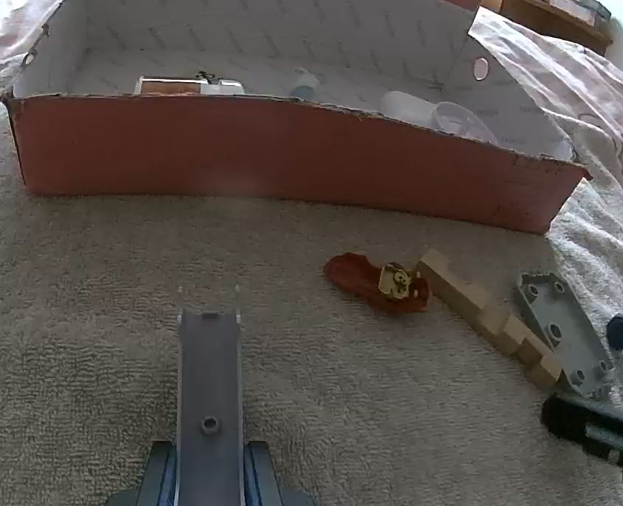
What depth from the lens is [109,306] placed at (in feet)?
0.453

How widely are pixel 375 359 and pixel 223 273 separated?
6.2cm

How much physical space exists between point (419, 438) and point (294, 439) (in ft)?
0.141

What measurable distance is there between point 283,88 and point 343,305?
0.164 meters

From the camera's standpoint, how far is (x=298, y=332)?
0.499 ft

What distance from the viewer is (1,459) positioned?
9.3 cm

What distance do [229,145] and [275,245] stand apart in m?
0.043

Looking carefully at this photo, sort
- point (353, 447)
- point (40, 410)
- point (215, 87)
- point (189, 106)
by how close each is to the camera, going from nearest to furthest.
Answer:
point (40, 410), point (353, 447), point (189, 106), point (215, 87)

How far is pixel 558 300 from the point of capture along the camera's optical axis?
20.4 cm

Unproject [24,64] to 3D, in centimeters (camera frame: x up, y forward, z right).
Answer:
(8.4, 14.8, -10.9)

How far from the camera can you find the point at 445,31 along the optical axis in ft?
1.017

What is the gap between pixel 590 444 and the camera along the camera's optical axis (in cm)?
13.6

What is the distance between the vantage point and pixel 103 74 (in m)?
0.244

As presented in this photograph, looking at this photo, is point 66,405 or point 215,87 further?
point 215,87

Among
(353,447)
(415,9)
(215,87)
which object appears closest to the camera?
(353,447)

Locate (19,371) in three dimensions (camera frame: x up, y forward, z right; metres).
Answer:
(-0.033, 0.113, -0.087)

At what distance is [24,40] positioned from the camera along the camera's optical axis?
30.5 centimetres

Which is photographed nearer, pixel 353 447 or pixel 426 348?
pixel 353 447

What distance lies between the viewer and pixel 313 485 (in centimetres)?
11.7

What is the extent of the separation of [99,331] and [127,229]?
0.047 meters

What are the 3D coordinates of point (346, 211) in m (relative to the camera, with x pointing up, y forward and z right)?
(0.018, 0.203, 0.016)

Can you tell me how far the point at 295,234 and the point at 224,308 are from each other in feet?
0.160

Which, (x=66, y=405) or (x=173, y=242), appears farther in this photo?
(x=173, y=242)
